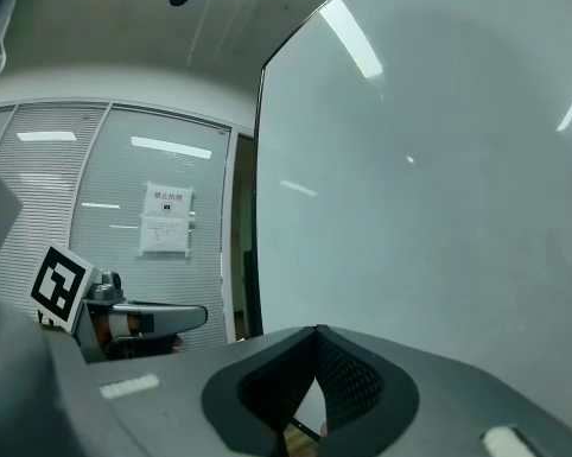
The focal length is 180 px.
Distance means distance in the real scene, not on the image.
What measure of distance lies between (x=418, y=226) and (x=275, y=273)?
0.215 metres

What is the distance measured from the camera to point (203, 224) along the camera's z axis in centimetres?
128.3

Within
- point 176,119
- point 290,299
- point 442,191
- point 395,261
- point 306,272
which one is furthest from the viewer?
point 176,119

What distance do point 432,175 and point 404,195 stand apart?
0.029 metres

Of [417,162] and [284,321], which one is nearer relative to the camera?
[417,162]

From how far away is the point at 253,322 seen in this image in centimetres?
31.9

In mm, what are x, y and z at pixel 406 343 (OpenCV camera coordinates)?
(99, 98, 112)

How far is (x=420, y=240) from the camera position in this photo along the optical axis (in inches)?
4.59

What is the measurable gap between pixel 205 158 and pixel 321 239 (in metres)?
1.477

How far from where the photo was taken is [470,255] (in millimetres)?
85

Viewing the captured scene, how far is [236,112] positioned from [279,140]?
1.661 m

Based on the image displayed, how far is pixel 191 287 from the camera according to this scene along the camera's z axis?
45.17 inches

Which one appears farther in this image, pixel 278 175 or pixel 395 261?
pixel 278 175

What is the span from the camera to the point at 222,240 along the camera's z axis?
1.324 meters

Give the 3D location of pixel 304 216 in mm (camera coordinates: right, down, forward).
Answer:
(24, -16, 236)

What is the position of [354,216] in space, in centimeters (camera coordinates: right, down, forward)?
(6.8, -1.3, 17.3)

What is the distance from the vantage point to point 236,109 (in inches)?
62.67

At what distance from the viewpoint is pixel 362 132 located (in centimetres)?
17.1

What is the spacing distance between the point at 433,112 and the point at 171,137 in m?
1.663

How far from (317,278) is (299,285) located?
0.117ft

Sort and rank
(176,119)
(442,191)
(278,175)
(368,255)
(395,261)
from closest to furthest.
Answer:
(442,191) → (395,261) → (368,255) → (278,175) → (176,119)

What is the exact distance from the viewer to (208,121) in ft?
4.673

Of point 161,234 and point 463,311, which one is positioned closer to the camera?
point 463,311
